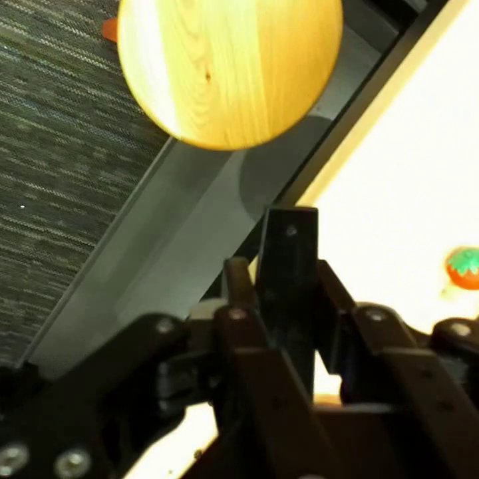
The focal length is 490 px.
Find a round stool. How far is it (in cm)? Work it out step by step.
Location: (228, 60)
Edge pixels: (124, 75), (330, 75)
Size in the image = 330 − 124 = 206 px
Physical size ≈ 31.8 cm
Distance from the camera = focal length × physical size / size in the image = 490 × 31.8 / 206 = 75.6 cm
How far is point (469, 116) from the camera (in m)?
0.468
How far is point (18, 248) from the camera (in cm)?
151.6
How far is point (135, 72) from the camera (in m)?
0.719
